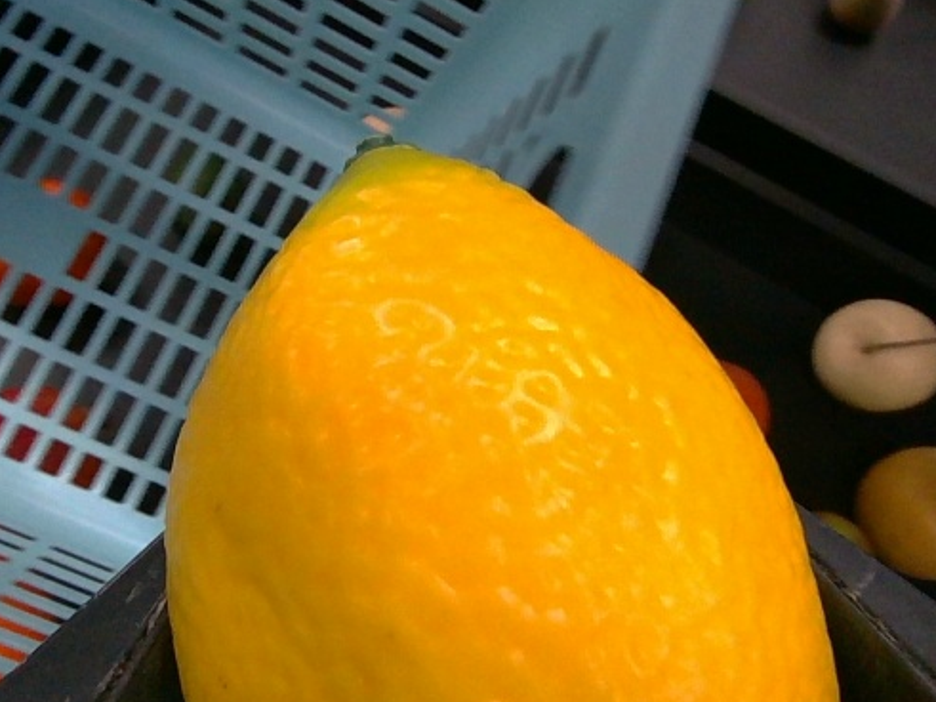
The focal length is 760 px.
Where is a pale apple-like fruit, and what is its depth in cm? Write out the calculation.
Location: (881, 353)
Opposite edges: (860, 408), (901, 303)
Apparent span = sqrt((901 - 860)^2 + (408 - 303)^2) = 113 px
Real span: about 8.2 cm
Distance = focal length * real span / apparent span = 760 * 8.2 / 113 = 55.2 cm
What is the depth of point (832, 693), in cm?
6.9
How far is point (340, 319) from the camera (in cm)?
6.5
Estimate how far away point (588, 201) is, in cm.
16.7
